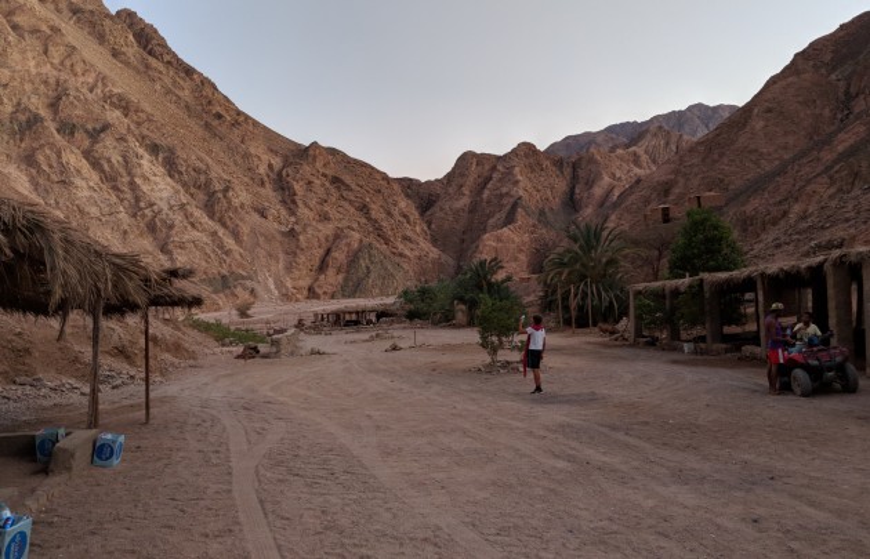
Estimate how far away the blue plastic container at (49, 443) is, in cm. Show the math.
Edges: (62, 427), (39, 463)
Actual span ≈ 41.0 cm
Span in the image = √((62 − 39)² + (463 − 427)²) = 43 px
Focal length ≈ 650 px
Distance = focal length × actual span ÷ span in the image = 650 × 41.0 ÷ 43 = 619.8 cm
